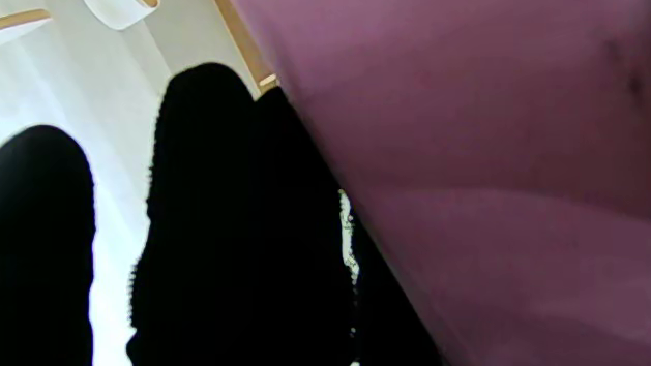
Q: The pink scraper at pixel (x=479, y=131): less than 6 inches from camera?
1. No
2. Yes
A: 2
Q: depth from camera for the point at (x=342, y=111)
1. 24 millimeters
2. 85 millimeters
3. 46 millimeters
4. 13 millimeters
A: 2
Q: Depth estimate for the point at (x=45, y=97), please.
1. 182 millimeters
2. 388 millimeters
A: 2
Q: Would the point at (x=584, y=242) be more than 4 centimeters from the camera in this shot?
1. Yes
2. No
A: 1
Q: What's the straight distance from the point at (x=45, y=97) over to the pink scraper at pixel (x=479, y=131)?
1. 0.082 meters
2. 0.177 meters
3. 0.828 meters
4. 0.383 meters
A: 4
